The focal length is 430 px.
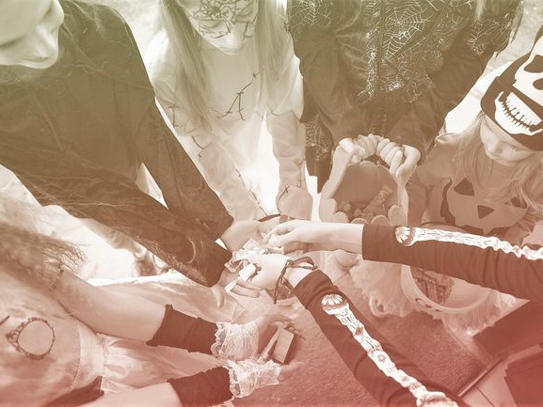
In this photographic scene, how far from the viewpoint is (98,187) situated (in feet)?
3.36

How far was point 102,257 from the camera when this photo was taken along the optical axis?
3.53 ft

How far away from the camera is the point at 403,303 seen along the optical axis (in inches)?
57.7

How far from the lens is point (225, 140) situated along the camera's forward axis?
1153mm

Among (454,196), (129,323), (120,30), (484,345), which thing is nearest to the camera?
(120,30)

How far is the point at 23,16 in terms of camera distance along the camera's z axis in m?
0.83

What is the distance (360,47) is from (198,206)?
1.96ft

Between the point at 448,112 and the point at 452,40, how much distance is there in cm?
20

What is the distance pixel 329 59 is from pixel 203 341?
0.82 meters

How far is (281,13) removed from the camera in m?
1.04

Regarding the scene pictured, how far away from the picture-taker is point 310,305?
1043 mm

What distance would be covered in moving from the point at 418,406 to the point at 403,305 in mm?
624

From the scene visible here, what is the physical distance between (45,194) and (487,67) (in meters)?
1.14

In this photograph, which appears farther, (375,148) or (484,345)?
(484,345)

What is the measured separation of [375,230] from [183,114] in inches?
21.7

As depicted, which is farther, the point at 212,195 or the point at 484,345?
the point at 484,345

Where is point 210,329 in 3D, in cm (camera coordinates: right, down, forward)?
(-16, 34, 116)

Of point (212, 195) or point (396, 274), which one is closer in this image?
point (212, 195)

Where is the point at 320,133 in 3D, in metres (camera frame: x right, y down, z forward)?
(0.14, -0.20, 1.25)

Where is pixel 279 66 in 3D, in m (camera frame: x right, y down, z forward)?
(0.02, -0.35, 1.11)

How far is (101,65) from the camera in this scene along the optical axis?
93 cm

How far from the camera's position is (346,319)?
998 mm

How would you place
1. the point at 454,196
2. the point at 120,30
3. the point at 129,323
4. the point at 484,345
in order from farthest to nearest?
the point at 484,345, the point at 454,196, the point at 129,323, the point at 120,30
